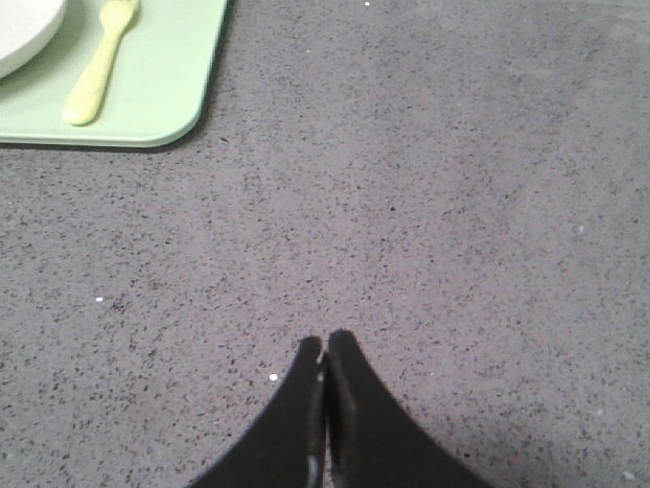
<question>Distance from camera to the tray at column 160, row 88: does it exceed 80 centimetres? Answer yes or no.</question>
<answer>No</answer>
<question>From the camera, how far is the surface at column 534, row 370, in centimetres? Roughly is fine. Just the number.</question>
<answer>26</answer>
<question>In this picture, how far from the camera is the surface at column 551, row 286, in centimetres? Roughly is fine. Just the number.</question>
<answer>29</answer>
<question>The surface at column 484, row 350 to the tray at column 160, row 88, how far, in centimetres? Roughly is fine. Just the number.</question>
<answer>28</answer>
